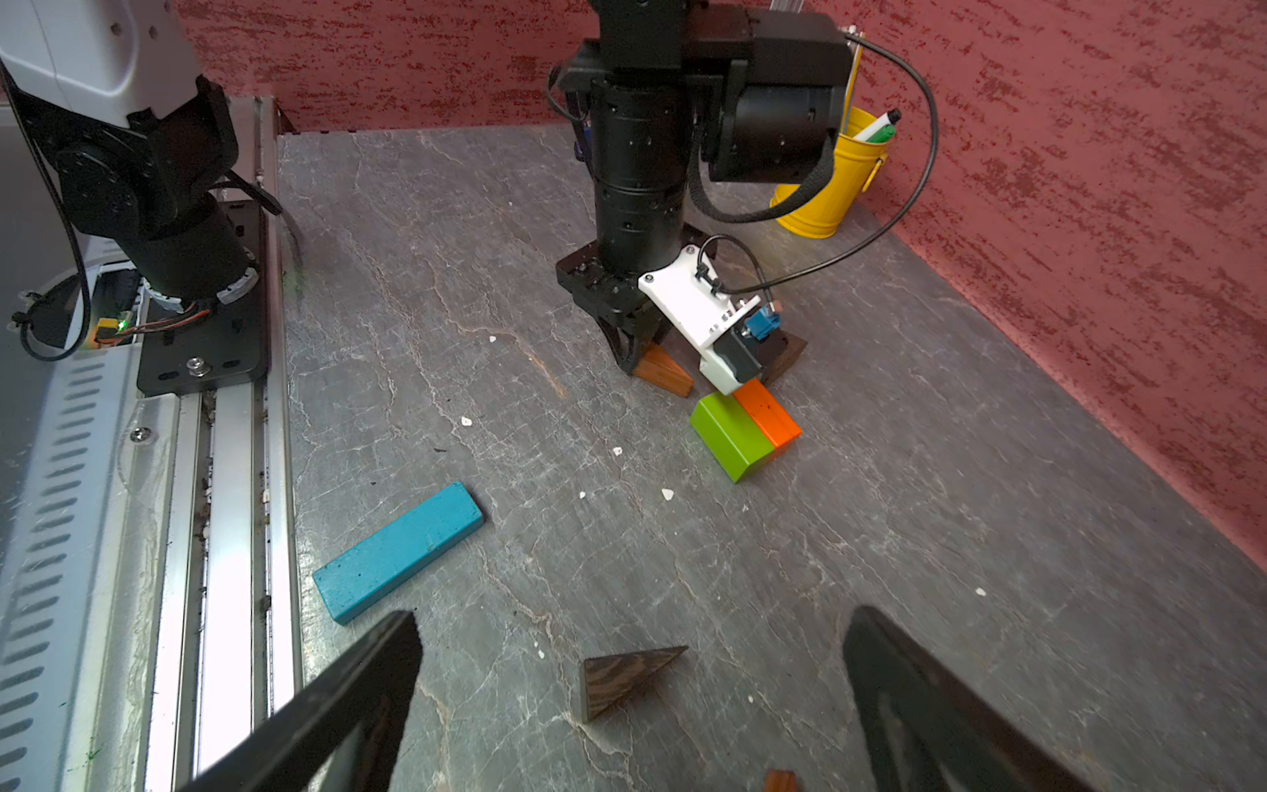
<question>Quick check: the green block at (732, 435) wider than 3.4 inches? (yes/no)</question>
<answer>no</answer>
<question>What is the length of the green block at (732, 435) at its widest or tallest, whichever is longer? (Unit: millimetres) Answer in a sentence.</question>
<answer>End to end, the green block at (732, 435) spans about 63 millimetres.</answer>
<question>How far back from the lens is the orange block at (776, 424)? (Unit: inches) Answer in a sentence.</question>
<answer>The camera sees the orange block at (776, 424) at a depth of 13.6 inches.</answer>
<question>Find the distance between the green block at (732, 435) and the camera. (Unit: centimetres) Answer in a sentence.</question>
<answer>The distance between the lens and the green block at (732, 435) is 33.4 centimetres.</answer>
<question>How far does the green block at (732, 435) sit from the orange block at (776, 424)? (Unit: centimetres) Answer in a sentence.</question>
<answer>The distance separating the orange block at (776, 424) and the green block at (732, 435) is roughly 3.9 centimetres.</answer>
